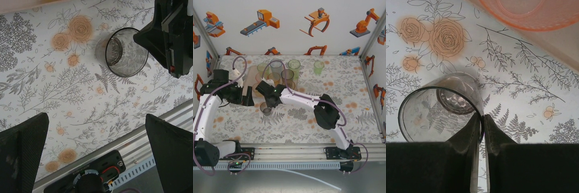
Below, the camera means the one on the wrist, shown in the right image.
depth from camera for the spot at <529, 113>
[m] approx. 0.209 m
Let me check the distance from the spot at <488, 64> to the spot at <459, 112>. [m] approx. 0.071 m
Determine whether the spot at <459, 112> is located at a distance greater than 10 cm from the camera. yep
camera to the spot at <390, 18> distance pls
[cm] approx. 18.4 cm
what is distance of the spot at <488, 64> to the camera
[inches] approx. 7.5 in
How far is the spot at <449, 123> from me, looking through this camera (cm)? approx. 20.1 cm
